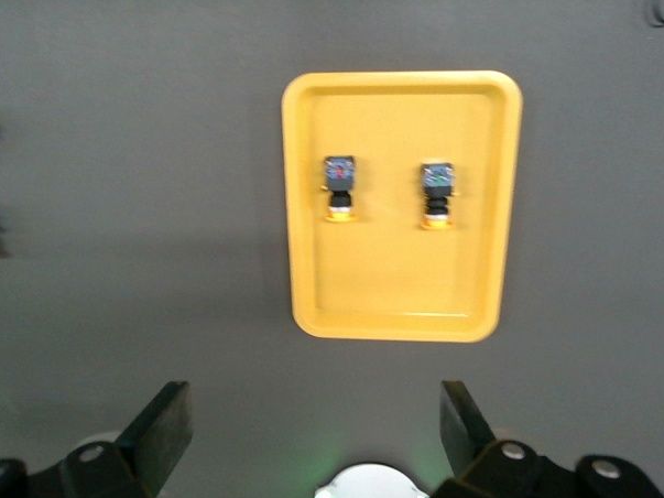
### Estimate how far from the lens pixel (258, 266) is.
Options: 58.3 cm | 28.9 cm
58.3 cm

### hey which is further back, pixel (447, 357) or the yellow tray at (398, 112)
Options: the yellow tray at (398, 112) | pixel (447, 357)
pixel (447, 357)

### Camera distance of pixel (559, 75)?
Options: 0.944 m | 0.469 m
0.469 m

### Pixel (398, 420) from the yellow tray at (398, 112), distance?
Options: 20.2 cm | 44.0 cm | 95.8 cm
44.0 cm

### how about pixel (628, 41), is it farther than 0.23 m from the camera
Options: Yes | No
Yes

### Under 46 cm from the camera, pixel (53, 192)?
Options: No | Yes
No

